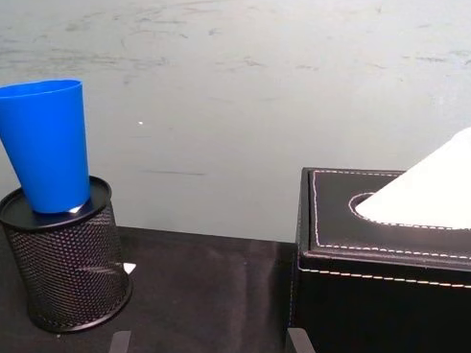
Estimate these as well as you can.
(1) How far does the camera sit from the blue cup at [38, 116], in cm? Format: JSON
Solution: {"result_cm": 22.5}
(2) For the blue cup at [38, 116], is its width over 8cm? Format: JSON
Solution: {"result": false}
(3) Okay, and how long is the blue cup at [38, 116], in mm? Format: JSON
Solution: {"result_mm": 93}
